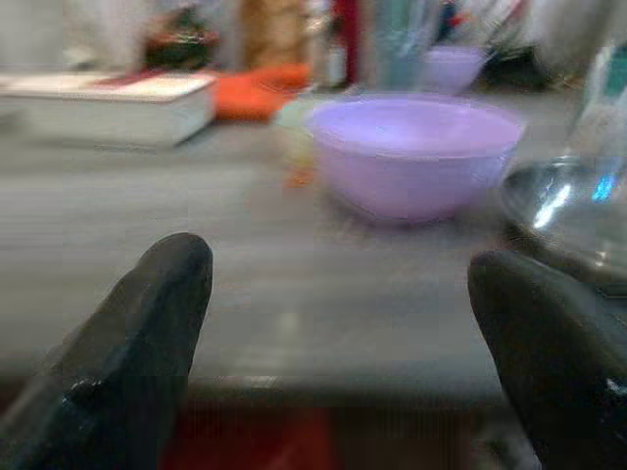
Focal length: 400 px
<question>I want to know how far the surface at (589, 303) is from the camera. [inches] Use a full sentence.</question>
<answer>The z-distance from the camera to the surface at (589, 303) is 2.7 inches.</answer>
<question>Please determine how far apart the surface at (425, 258) and the surface at (276, 190) are. [inches] Use a full sentence.</question>
<answer>The distance separating the surface at (425, 258) and the surface at (276, 190) is roughly 5.2 inches.</answer>
<question>Any idea how far the surface at (589, 303) is from the surface at (310, 125)? [inches] Use a full sentence.</question>
<answer>A straight line from the surface at (589, 303) to the surface at (310, 125) would be 8.3 inches long.</answer>
<question>What depth would a depth sensor at the camera report for the surface at (276, 190)? [inches] Use a full sentence.</question>
<answer>Seen from the camera, the surface at (276, 190) lies at a depth of 12.2 inches.</answer>
